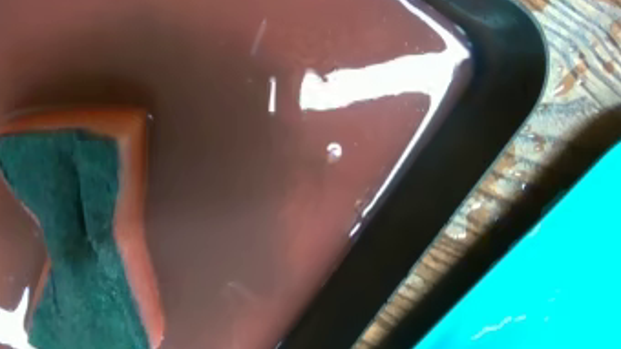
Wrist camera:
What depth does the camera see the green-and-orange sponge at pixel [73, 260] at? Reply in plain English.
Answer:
Close to 15.9 centimetres.
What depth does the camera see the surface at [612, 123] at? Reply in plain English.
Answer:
Close to 25.5 centimetres.
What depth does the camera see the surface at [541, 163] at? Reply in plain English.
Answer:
Close to 25.5 centimetres.
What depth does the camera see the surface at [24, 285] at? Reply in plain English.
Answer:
Close to 22.8 centimetres.
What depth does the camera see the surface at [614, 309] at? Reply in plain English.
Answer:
Close to 27.6 centimetres.
